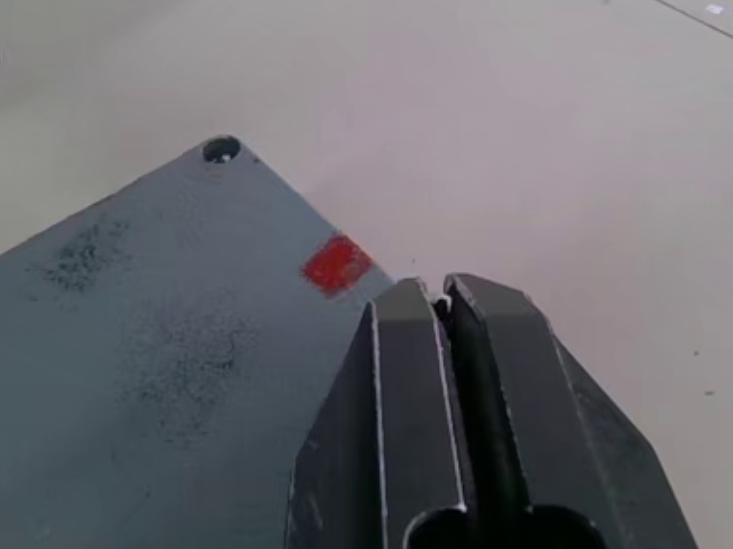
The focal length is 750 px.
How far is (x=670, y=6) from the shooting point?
27.5 centimetres

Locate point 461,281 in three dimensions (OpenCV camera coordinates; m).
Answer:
(0.011, 0.001, 0.090)

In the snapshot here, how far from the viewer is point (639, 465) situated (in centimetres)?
6.5

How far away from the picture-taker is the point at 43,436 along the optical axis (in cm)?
11.4

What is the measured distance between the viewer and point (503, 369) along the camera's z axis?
0.07 m

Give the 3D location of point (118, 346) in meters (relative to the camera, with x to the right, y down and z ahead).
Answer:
(-0.041, 0.012, 0.124)

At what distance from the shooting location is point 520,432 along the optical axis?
0.06 metres

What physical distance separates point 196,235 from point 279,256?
0.02m

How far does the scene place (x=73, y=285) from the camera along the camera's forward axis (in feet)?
0.43

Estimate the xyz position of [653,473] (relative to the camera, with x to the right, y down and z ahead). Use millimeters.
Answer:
(25, 17, 65)

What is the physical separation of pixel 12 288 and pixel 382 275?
66 mm

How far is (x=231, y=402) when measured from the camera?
11.6 centimetres

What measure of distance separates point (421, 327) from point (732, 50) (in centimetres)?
23.0

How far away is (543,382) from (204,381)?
0.213 ft

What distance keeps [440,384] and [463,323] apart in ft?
0.04

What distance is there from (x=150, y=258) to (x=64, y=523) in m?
0.05

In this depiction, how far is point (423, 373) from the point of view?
71 mm

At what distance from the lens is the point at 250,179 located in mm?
147
